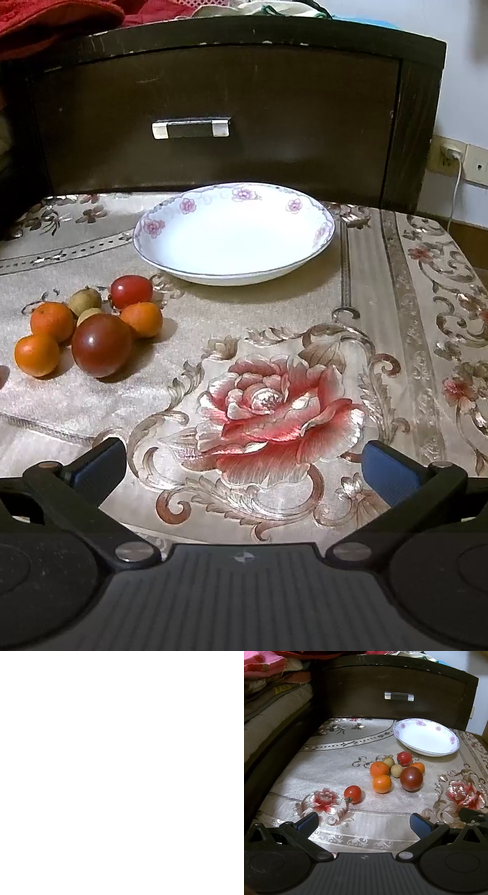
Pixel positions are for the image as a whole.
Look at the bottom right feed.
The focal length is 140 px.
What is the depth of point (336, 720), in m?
0.433
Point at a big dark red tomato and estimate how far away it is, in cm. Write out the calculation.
Position in the image: (411, 778)
Edges: (407, 766), (415, 790)
Size in the image = √((415 - 407)² + (790 - 766)²) = 25 px
Physical size ≈ 4.1 cm
Depth = focal length · physical size / size in the image = 140 · 4.1 / 25 = 23.0 cm
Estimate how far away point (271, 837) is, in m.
0.065
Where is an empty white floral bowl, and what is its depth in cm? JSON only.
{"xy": [426, 739], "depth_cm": 33.9}
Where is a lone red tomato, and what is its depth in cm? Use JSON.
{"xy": [353, 793], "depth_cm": 21.2}
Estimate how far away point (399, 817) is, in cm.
20.4
